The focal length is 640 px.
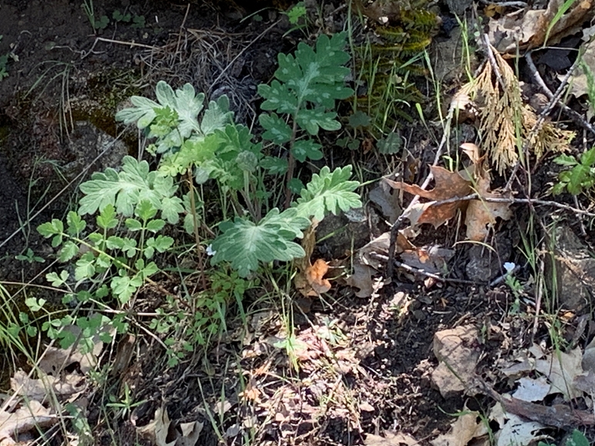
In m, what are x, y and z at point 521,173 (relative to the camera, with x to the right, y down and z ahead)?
(0.76, -0.17, 2.19)

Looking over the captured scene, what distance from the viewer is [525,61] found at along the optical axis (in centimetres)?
233

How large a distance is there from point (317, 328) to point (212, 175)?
24.8 inches

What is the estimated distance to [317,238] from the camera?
234 centimetres

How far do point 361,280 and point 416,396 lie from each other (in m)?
0.44

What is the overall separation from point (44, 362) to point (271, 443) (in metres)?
0.98

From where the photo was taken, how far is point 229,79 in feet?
8.31

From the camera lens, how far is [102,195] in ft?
6.73

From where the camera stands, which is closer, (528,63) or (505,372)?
(505,372)

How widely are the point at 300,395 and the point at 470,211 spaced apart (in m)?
0.84

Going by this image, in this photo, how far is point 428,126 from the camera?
236cm

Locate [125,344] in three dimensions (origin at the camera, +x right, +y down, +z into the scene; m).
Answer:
(-0.63, 0.45, 2.35)

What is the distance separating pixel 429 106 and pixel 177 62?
101cm

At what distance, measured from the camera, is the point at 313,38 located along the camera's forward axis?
2496 millimetres

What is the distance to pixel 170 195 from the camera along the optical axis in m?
2.11

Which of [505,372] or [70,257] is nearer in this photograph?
[505,372]

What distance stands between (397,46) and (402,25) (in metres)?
0.09

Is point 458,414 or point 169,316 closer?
point 458,414

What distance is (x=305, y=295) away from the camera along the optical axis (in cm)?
224

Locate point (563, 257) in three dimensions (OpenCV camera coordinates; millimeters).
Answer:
(851, 109, 2057)

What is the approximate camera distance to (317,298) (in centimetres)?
226
